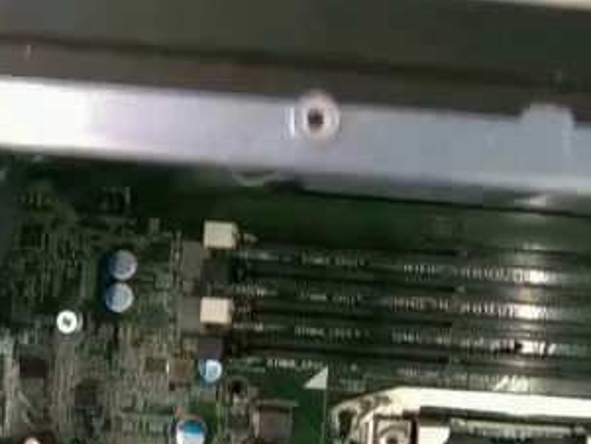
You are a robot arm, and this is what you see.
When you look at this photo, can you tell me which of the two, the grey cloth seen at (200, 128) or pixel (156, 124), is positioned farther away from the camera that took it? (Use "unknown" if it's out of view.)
unknown
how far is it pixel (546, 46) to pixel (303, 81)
Roughly 0.024 m in a straight line.
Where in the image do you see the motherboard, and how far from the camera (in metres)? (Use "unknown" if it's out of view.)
(95, 415), 0.218 m
